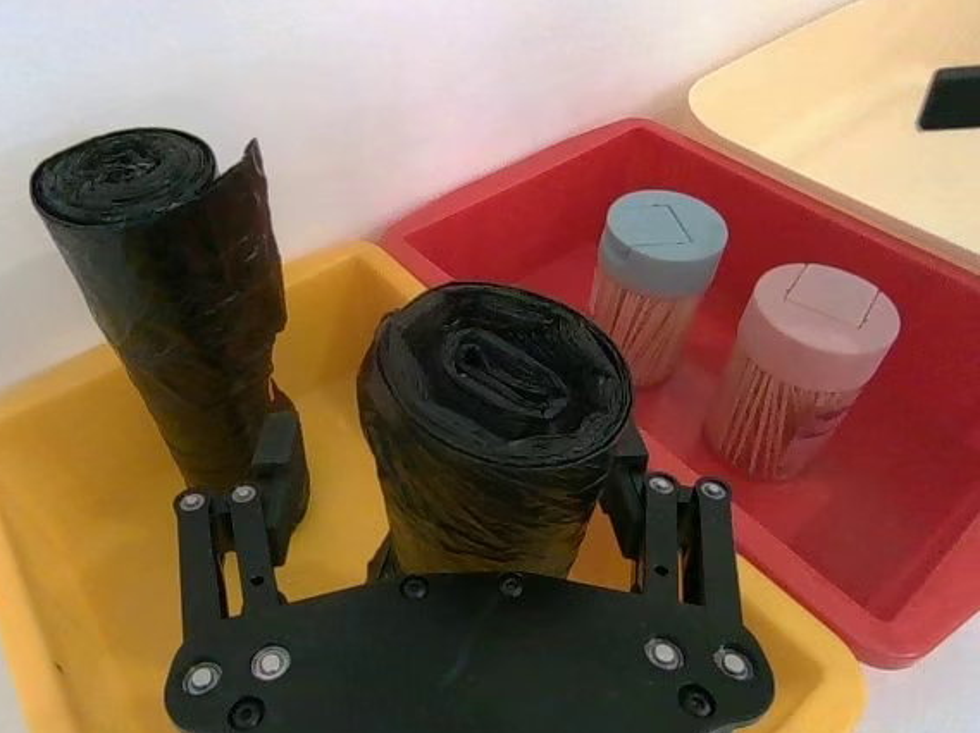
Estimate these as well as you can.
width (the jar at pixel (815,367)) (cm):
4.8
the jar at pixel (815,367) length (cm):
8.7
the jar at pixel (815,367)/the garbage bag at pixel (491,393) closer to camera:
garbage bag
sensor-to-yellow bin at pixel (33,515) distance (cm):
25.0
